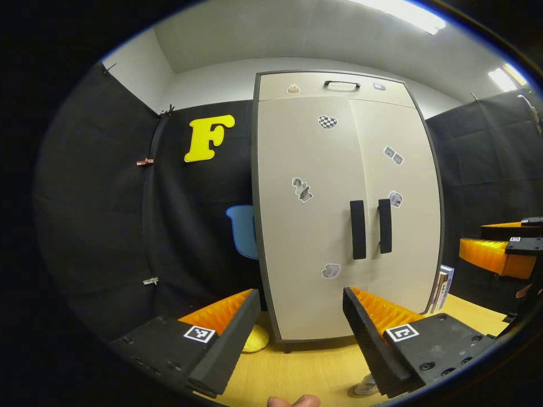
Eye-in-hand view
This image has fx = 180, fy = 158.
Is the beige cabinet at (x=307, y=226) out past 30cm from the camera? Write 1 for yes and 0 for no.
1
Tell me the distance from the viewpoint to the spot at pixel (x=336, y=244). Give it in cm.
39.8
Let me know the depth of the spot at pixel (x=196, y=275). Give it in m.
0.864
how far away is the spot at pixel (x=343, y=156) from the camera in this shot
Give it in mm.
408
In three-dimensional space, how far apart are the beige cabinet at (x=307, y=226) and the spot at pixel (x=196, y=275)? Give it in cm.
77.9
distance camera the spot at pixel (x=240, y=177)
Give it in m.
0.958
